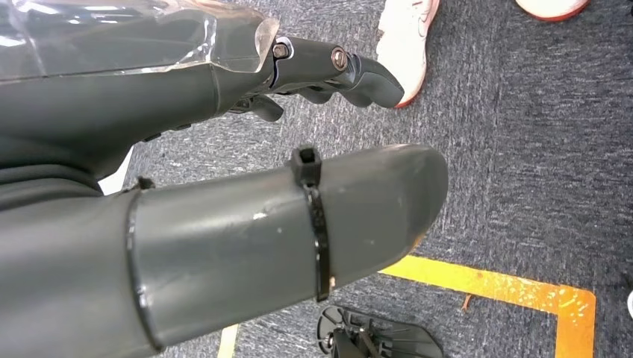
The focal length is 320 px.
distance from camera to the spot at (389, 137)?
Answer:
64.6 centimetres, roughly.
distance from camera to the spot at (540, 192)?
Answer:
50.6 centimetres, roughly.
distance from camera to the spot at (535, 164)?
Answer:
51.7 centimetres, roughly.
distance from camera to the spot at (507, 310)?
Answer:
49.4 centimetres, roughly.
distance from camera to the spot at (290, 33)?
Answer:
82.8 centimetres, roughly.
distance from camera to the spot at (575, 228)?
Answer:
47.6 centimetres, roughly.
